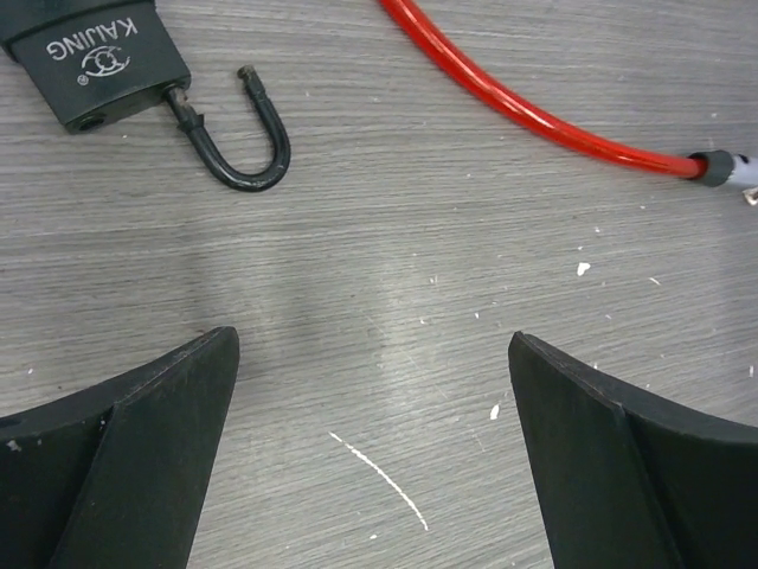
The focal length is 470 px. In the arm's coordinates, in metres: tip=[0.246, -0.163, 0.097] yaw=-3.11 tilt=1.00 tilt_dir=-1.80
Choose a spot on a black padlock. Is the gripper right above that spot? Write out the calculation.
Black padlock: at (103, 59)
Where the gripper would land: (309, 331)
Error right in the picture ~ -0.088 m
Error up in the picture ~ 0.102 m
Picture right, in the arm's axes = (cos(yaw), sin(yaw)) = (cos(-3.11), sin(-3.11)) = (-1.000, -0.032)
Picture up, in the arm's axes = (-sin(yaw), cos(yaw)) = (0.032, -1.000)
Move = error right * picture right + error up * picture up = -0.088 * (-1.000, -0.032) + 0.102 * (0.032, -1.000) = (0.091, -0.099) m
Target = tip + move = (0.246, -0.163) + (0.091, -0.099) = (0.337, -0.262) m
Distance to move = sqrt(0.091**2 + (-0.099)**2) = 0.134 m
Lined up (within 0.02 m)? 0.134 >= 0.02, so no
